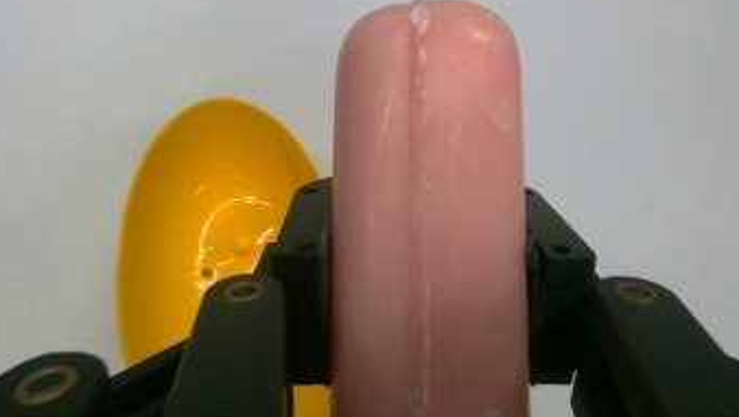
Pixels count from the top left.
(1) Tell me the distance between the camera and point (206, 125). Use centimeters. Leave out the unit.
Solution: 16.9
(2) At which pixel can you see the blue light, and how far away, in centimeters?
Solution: no blue light in this image
(3) At which pixel can you see a yellow oval bowl, and how far away, in centimeters?
Solution: (197, 239), 18.2 cm
